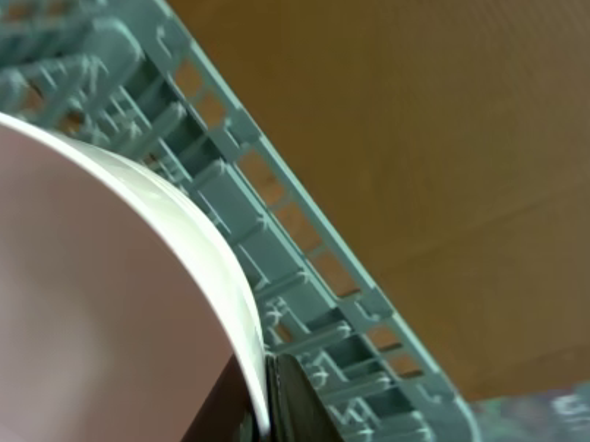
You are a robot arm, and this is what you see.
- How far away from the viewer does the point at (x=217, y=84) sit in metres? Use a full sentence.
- The image puts the point at (x=217, y=84) at a depth of 0.384 m.
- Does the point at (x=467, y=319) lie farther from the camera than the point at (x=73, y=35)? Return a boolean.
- True
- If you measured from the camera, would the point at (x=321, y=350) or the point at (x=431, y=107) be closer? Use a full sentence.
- When the point at (x=321, y=350) and the point at (x=431, y=107) are compared by distance to the camera, the closer is the point at (x=321, y=350).
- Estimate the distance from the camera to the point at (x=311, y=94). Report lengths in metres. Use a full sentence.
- The point at (x=311, y=94) has a depth from the camera of 0.536 m.
